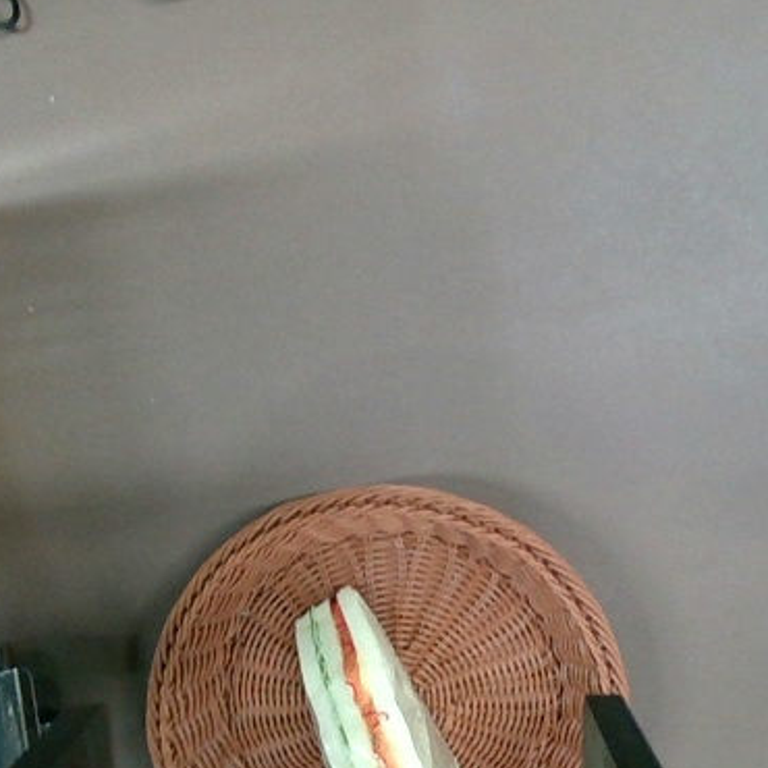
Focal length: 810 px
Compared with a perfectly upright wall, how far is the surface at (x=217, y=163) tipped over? 90°
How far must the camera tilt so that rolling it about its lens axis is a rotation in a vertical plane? 84°
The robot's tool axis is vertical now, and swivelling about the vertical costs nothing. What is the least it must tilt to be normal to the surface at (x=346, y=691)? 46°
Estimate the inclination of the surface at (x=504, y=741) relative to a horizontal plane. 5°
